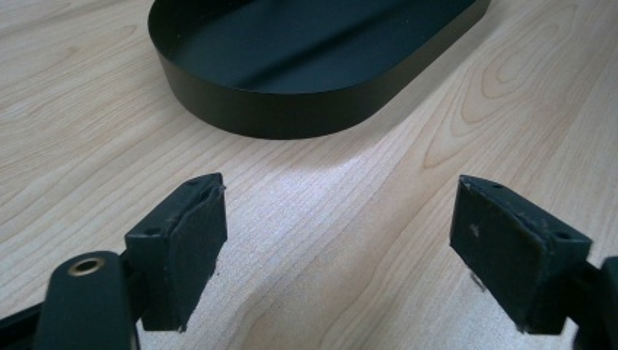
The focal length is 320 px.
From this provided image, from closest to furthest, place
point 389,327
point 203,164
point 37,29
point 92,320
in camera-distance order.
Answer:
point 92,320, point 389,327, point 203,164, point 37,29

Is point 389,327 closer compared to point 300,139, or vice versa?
point 389,327

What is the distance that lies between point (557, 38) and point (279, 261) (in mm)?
266

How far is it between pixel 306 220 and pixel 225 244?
36 mm

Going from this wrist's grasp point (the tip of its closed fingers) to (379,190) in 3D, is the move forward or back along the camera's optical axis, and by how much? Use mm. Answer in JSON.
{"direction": "forward", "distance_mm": 37}

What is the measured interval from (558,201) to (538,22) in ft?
0.59

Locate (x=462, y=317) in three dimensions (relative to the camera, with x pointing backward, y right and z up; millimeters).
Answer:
(-118, 58, -53)

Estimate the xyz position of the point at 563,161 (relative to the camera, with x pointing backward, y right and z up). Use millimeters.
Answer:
(-165, 134, 7)

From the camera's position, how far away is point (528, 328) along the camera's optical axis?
68 millimetres

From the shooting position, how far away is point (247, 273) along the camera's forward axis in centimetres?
12.5

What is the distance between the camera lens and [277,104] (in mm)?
147

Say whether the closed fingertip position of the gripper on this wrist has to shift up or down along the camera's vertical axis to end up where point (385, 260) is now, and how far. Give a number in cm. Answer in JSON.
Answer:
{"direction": "down", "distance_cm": 2.8}

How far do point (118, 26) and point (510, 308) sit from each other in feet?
0.91

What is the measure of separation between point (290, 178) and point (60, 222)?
10.1cm

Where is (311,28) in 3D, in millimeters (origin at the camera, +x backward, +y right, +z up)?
(-229, 1, 107)

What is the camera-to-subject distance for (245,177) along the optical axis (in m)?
0.15

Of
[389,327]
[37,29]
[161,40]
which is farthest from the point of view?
[37,29]

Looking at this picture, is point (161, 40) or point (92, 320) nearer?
point (92, 320)

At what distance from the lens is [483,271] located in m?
0.08

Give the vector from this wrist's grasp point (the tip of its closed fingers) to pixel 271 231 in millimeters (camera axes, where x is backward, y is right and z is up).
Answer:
(-23, -26, -17)

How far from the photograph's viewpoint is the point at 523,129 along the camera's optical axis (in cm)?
17.9

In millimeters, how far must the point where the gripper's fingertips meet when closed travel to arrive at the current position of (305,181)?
41

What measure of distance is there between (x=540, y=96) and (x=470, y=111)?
0.170 ft

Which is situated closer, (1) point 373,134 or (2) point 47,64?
(1) point 373,134

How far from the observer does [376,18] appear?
243 millimetres

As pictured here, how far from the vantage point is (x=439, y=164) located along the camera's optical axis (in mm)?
161

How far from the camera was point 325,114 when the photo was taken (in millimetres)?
157
